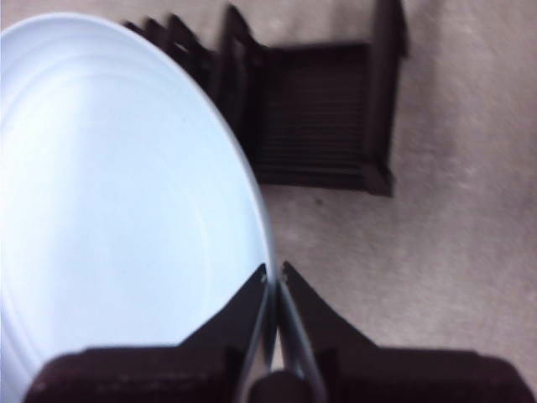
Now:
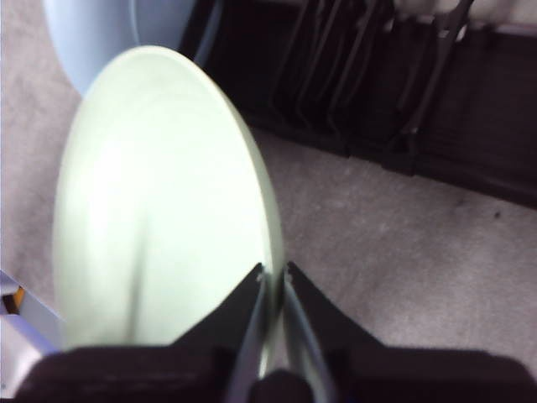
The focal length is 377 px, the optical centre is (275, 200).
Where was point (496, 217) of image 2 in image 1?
[319, 203]
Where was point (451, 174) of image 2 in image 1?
[272, 174]
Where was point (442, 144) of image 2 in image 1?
[267, 152]
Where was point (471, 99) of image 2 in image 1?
[282, 110]
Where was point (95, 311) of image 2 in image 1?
out of view
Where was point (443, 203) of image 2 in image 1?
[278, 202]
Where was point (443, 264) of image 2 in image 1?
[286, 255]
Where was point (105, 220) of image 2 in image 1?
out of view
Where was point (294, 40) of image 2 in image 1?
hidden
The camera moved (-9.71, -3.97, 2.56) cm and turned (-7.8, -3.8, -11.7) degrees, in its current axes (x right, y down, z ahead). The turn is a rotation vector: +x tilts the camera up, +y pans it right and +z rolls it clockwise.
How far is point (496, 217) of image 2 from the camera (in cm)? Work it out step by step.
Same point in image 1: (319, 203)
Lens distortion: small
Corrected for the turn = (319, 203) rotated by (7.8, 3.8, 11.7) degrees = (349, 163)
Shift in x = 349 - 496 = -147 px
Pixels from centre = 349 - 275 = 74 px
Depth = (focal length · move right - pixels from centre · move ahead) / shift = (377 · (-9.71) - 74 · 2.56) / (-147) = (-3660.67 - 189.44) / (-147) = -3850.11 / (-147) = 26.2 cm
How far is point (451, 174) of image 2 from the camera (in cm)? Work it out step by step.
Same point in image 1: (272, 174)
Lens distortion: small
Corrected for the turn = (272, 174) rotated by (7.8, 3.8, 11.7) degrees = (308, 124)
Shift in x = 308 - 451 = -143 px
Pixels from centre = 308 - 275 = 33 px
Depth = (focal length · move right - pixels from centre · move ahead) / shift = (377 · (-9.71) - 33 · 2.56) / (-143) = (-3660.67 - 84.48) / (-143) = -3745.15 / (-143) = 26.2 cm
